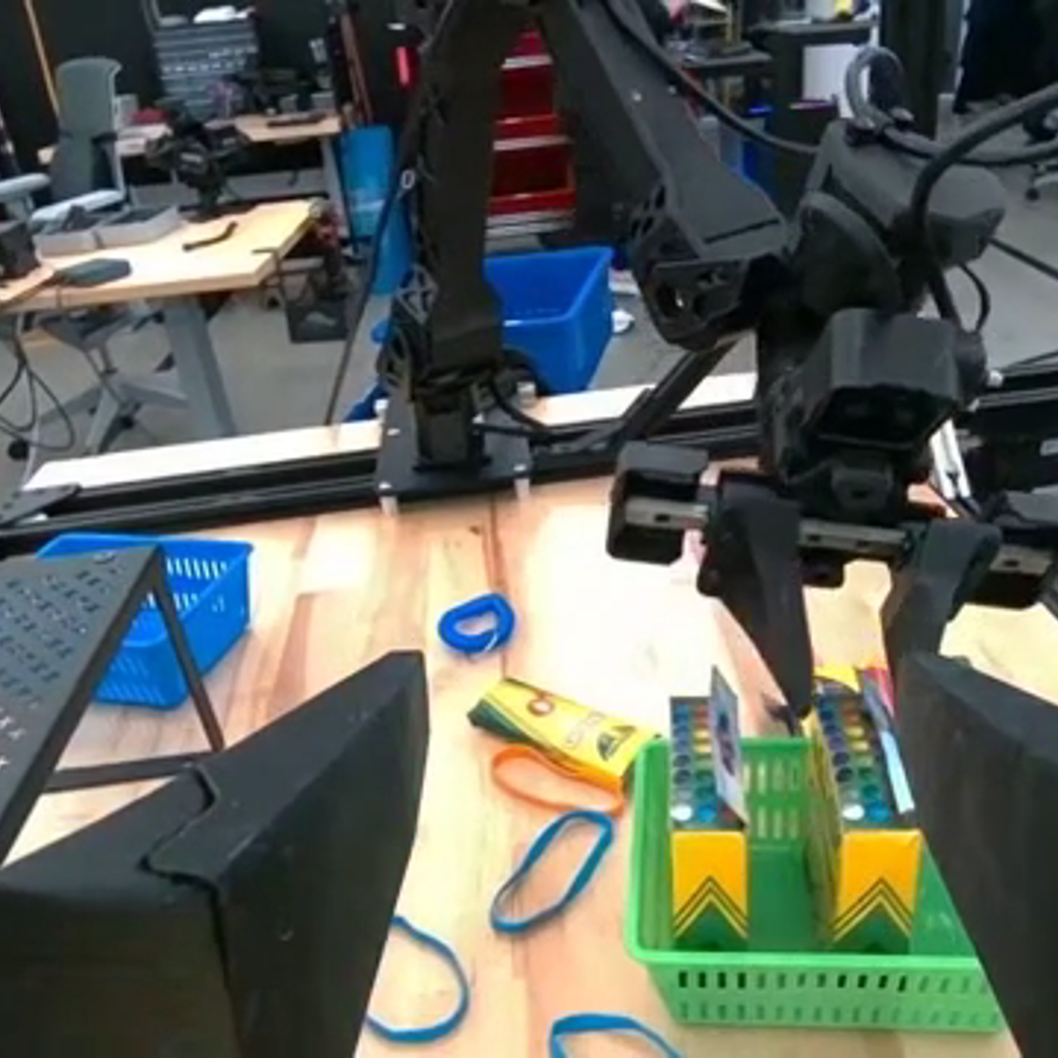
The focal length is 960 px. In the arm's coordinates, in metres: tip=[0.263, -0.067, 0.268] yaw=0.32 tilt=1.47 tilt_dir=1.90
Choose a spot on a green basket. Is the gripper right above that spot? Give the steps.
Green basket: pixel (789, 985)
Where the gripper would land: below the picture
Error right in the picture ≈ 0.039 m
Error up in the picture ≈ 0.146 m
Picture right, in the arm's axes = (cos(yaw), sin(yaw)) = (cos(0.32), sin(0.32)) = (0.949, 0.315)
Picture up, in the arm's axes = (-sin(yaw), cos(yaw)) = (-0.315, 0.949)
Move = error right * picture right + error up * picture up = 0.039 * (0.949, 0.315) + 0.146 * (-0.315, 0.949) = (-0.009, 0.151) m
Goal = tip + move = (0.263, -0.067) + (-0.009, 0.151) = (0.254, 0.084) m
Distance to move = sqrt((-0.009)^2 + 0.151^2) = 0.151 m
Lined up (within 0.02 m)? 0.151 >= 0.02, so no
